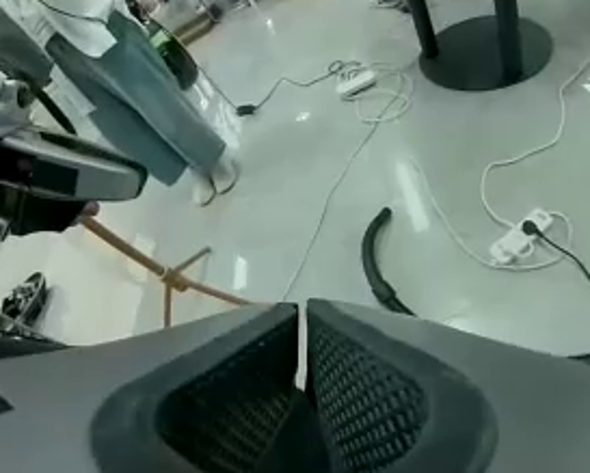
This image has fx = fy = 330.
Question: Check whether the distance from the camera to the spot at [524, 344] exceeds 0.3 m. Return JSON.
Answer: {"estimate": true}

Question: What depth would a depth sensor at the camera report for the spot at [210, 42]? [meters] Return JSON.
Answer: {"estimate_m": 3.08}

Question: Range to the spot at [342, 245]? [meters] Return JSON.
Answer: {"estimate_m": 1.04}

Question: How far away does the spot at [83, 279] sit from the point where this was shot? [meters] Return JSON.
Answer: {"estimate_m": 1.69}

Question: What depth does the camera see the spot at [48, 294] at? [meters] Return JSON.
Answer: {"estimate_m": 1.79}

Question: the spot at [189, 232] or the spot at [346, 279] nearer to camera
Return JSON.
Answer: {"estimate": "spot at [346, 279]"}

